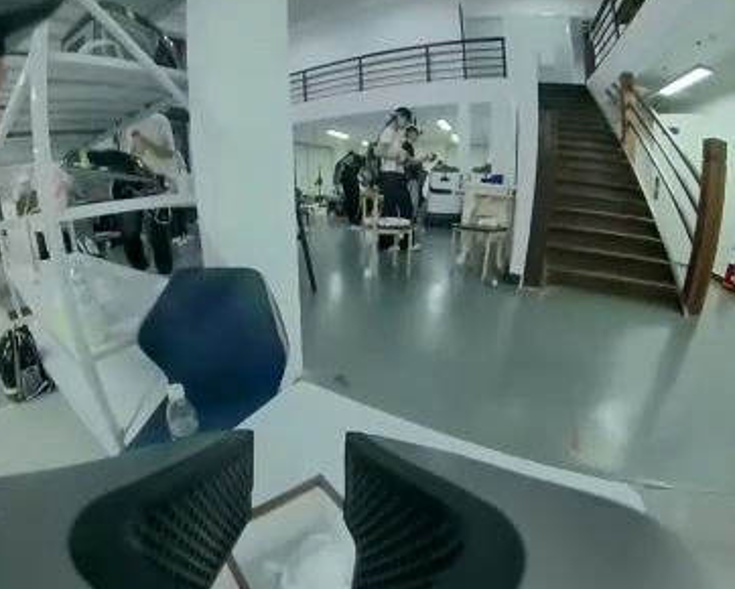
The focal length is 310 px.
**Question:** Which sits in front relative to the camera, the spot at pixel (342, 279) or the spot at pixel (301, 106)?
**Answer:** the spot at pixel (342, 279)

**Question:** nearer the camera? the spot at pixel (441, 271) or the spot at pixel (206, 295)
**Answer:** the spot at pixel (206, 295)

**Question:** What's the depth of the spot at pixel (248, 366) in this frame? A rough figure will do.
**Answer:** approx. 0.7 metres

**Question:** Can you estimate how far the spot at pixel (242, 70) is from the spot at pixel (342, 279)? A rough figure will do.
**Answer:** approx. 1.9 metres

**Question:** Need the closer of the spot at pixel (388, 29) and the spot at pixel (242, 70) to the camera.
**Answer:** the spot at pixel (242, 70)

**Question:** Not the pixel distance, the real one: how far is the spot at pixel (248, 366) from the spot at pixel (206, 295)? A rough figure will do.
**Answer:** approx. 0.2 metres

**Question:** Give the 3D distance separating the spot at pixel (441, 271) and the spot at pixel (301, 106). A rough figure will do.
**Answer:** approx. 5.5 metres

